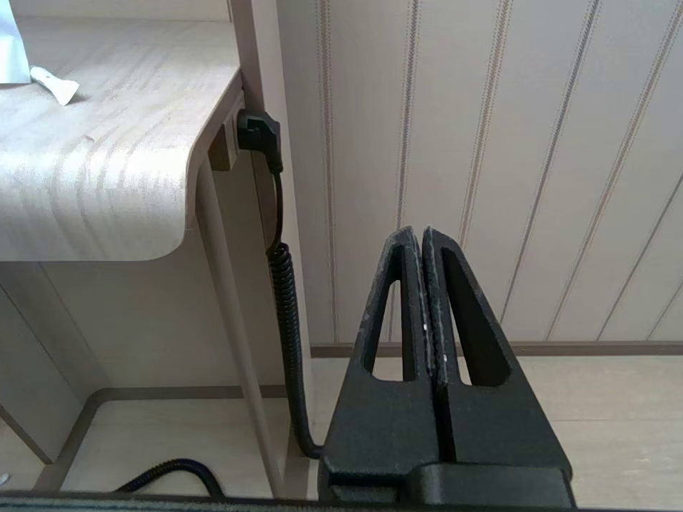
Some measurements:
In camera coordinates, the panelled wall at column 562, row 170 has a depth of 0.779 m.
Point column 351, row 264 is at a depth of 0.987 m.
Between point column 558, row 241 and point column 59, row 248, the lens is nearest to point column 59, row 248.
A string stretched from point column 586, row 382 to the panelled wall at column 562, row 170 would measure 0.514 m.
